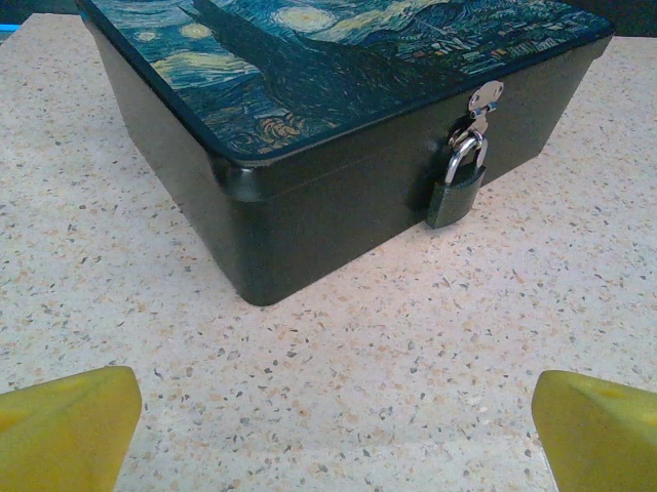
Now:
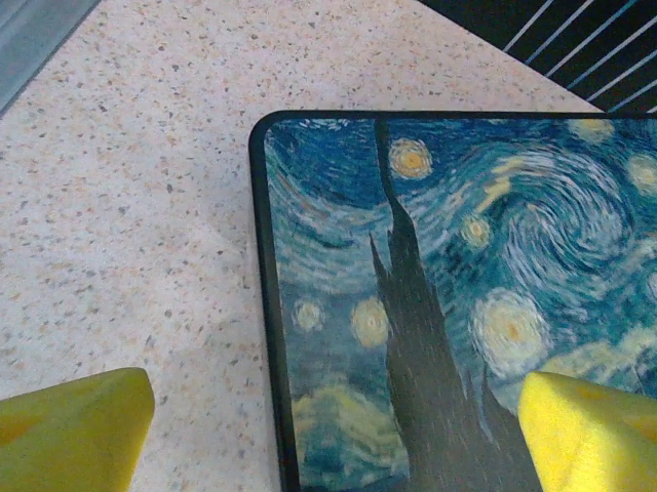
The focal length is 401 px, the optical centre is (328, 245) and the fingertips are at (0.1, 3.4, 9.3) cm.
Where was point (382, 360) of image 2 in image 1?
[212, 40]
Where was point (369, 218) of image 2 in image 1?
[173, 2]
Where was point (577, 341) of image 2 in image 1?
[355, 13]
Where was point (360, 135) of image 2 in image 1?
out of view
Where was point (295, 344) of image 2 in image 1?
[141, 46]
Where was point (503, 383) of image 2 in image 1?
[311, 33]
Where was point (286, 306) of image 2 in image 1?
[128, 35]
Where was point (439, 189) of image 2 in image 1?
out of view
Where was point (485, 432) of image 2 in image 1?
[310, 49]
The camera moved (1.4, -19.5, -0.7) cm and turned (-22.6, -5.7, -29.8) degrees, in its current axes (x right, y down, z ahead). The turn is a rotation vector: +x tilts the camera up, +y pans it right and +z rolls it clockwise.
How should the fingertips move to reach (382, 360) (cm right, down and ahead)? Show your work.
Match in image 1: (212, 40)
Lens distortion: small
With the camera's turn undone = (212, 40) rotated by (22.6, 5.7, 29.8) degrees = (428, -253)
Parallax in y = -253 - 360 = -613 px
Pixels from centre = -253 - 245 = -498 px
Depth = (focal length · move down - pixels from centre · move ahead) / parallax = (401 · (-19.5) - (-498) · (-0.7)) / (-613) = (-7819.5 - 348.6) / (-613) = -8168.1 / (-613) = 13.3 cm
Right of the camera = (x - centre x) · depth / focal length = (382 - 328) · 13.3 / 401 = 1.8 cm
Down from the camera = (y - centre y) · depth / focal length = (360 - 245) · 13.3 / 401 = 3.8 cm
Offset = (right, down, depth) - fingertips = (1.8, 3.8, 13.3) - (0.1, 3.4, 9.3) = (1.7, 0.4, 4.0) cm
Between the fingers? no
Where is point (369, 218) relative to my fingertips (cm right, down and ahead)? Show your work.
Match in image 1: (173, 2)
Lens distortion: small
With the camera's turn undone = (173, 2) rotated by (22.6, 5.7, 29.8) degrees = (410, -354)
Parallax in y = -354 - 218 = -572 px
Pixels from centre = -354 - 245 = -599 px
Depth = (focal length · move down - pixels from centre · move ahead) / parallax = (401 · (-19.5) - (-599) · (-0.7)) / (-572) = (-7819.5 - 419.3) / (-572) = -8238.8 / (-572) = 14.4 cm
Right of the camera = (x - centre x) · depth / focal length = (369 - 328) · 14.4 / 401 = 1.5 cm
Down from the camera = (y - centre y) · depth / focal length = (218 - 245) · 14.4 / 401 = -1.0 cm
Offset = (right, down, depth) - fingertips = (1.5, -1.0, 14.4) - (0.1, 3.4, 9.3) = (1.4, -4.4, 5.1) cm
Between the fingers? no
